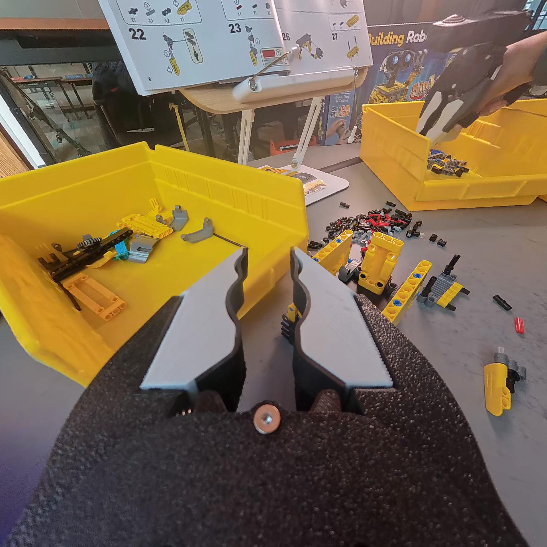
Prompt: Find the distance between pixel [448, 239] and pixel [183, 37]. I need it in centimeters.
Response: 37.5 centimeters or so.

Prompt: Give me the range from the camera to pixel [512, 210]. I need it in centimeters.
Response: The camera is 34.9 centimeters from pixel [512, 210].

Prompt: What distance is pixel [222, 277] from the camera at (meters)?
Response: Roughly 0.105 meters.

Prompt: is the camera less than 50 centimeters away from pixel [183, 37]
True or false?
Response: true

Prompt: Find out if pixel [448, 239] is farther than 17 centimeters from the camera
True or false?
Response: true

